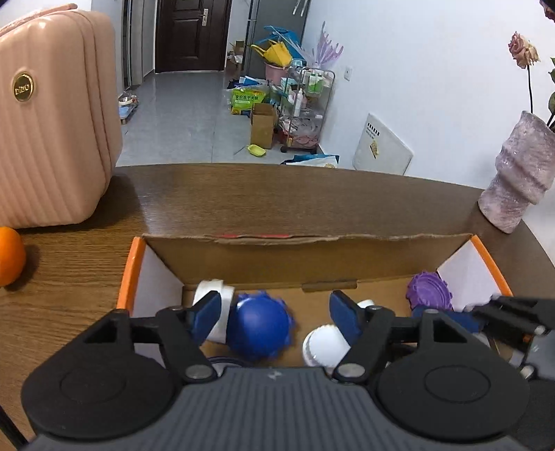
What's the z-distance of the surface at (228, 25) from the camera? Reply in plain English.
3.055 m.
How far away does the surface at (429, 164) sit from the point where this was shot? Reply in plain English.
Depth: 0.845 m.
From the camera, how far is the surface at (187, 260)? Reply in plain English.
Around 0.181 m.
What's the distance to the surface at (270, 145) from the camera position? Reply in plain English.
Approximately 1.866 m.
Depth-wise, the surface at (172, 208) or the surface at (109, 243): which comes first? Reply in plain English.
That's the surface at (109, 243).
